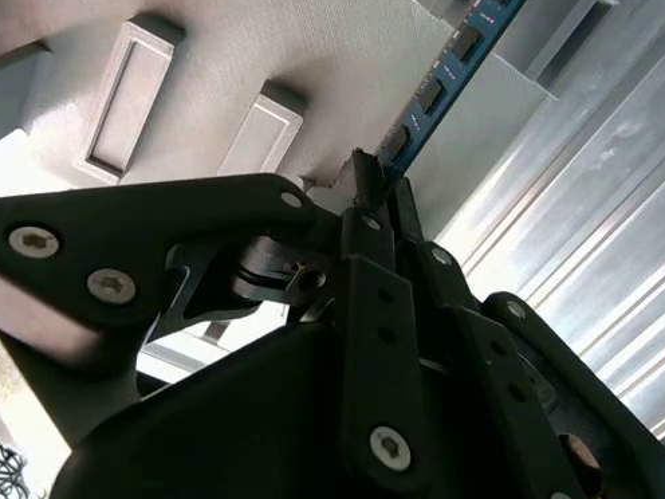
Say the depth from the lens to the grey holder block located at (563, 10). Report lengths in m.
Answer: About 0.155 metres.
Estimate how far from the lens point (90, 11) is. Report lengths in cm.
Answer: About 17.2 centimetres.
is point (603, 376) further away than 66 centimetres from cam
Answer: No.
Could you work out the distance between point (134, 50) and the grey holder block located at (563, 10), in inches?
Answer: About 5.3 inches.
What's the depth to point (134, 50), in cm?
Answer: About 17.0 centimetres.
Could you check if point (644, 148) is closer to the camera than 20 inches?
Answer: Yes.
